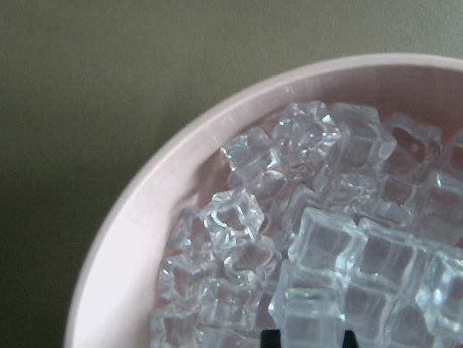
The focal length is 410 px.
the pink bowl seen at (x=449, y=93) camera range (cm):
14.0
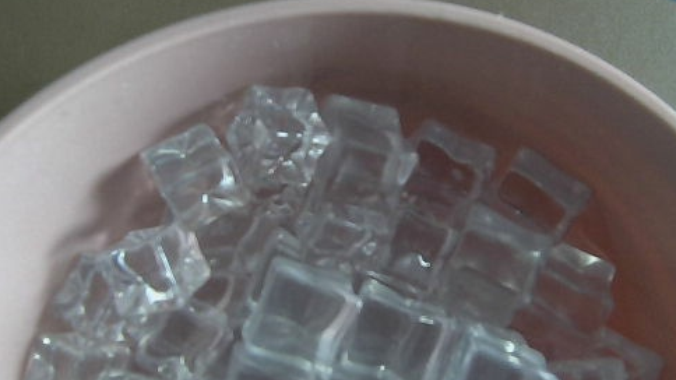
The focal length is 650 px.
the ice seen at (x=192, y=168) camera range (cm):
16.2
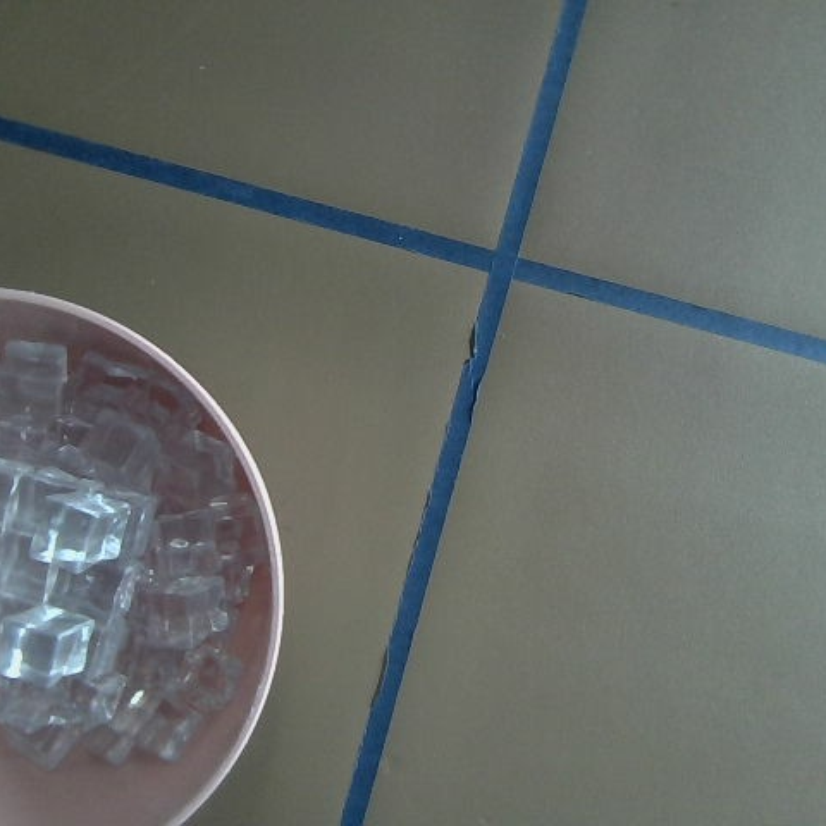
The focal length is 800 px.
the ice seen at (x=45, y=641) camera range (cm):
30.3
